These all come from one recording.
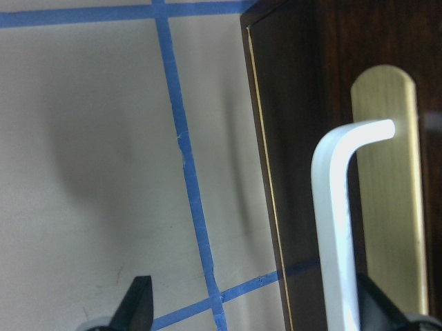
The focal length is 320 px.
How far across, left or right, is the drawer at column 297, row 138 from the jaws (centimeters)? 3.8 cm to the right
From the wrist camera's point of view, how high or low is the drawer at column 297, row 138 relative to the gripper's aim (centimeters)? 7.0 cm up
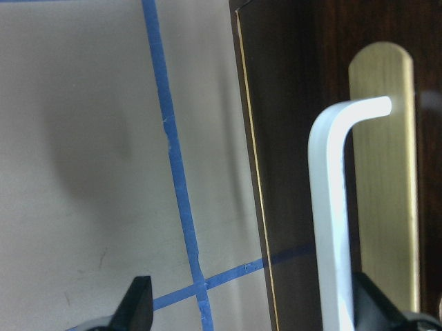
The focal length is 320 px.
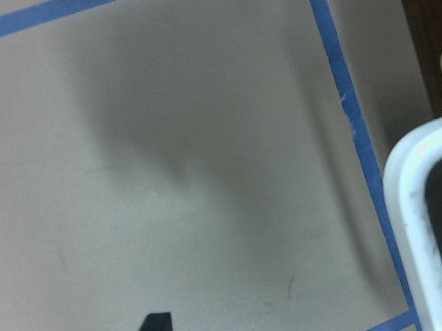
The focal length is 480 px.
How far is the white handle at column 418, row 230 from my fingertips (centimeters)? roughly 4.6 cm
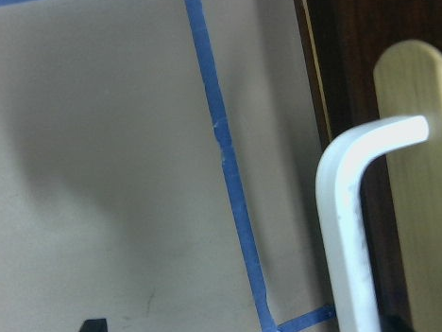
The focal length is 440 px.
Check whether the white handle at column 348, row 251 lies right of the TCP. yes
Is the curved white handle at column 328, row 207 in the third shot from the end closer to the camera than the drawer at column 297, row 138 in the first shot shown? yes
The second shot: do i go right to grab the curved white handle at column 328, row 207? yes
